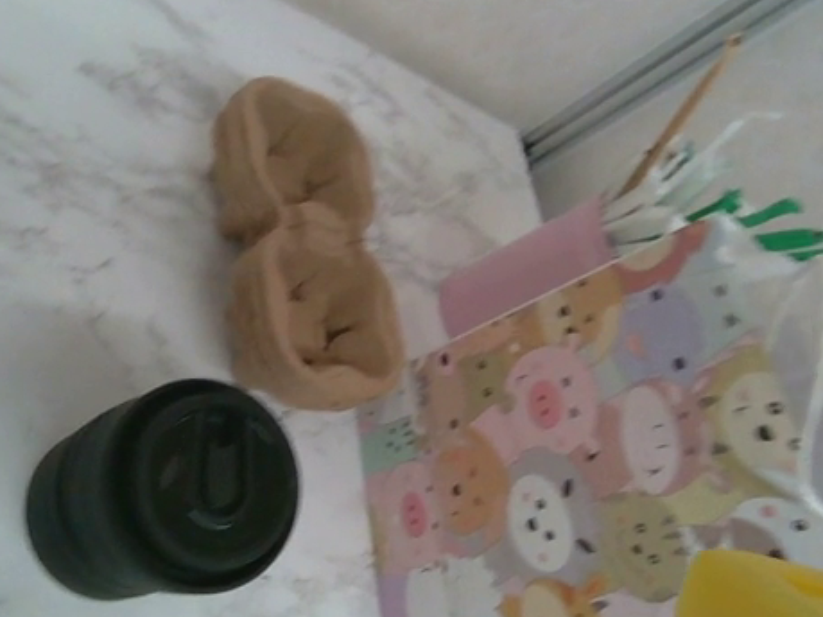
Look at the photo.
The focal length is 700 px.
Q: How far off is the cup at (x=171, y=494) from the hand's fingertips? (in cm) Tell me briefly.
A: The cup at (x=171, y=494) sits 18.5 cm from the gripper's fingertips.
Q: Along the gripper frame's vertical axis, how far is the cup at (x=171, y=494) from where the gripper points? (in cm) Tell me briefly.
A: The gripper should go 10.4 cm down.
